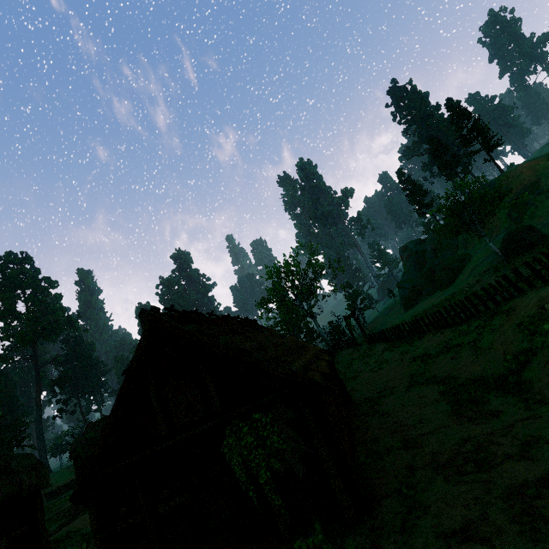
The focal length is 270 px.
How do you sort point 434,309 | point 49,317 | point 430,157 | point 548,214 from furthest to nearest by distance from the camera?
point 430,157
point 49,317
point 548,214
point 434,309

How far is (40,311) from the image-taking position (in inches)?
2662

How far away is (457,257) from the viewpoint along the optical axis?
43.8 metres

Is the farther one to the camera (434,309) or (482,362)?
(434,309)

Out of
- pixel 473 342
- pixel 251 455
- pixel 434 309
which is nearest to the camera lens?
pixel 251 455

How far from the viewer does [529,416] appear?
322 inches

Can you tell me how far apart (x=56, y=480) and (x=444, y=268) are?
7859 centimetres

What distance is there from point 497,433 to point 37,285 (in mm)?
90540

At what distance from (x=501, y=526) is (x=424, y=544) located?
1.51m

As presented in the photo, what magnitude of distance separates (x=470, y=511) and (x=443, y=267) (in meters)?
43.2

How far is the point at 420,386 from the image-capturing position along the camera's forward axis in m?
15.2

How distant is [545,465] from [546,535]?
2.05 metres

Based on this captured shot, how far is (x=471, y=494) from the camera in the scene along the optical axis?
6344mm

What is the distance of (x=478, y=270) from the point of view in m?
34.3

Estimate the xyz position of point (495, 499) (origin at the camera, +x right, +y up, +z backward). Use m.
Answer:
(4.76, -4.85, -5.92)

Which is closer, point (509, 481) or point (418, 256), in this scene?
point (509, 481)

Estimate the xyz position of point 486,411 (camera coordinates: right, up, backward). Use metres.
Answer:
(7.32, -4.72, -9.46)

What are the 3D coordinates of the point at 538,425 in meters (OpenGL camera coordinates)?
(7.34, -4.19, -7.64)

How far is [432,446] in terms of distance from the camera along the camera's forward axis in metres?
8.95

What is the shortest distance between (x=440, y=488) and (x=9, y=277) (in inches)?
3609

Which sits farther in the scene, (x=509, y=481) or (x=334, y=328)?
(x=334, y=328)

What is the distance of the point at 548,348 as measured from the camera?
983cm

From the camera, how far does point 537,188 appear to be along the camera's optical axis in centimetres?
3675
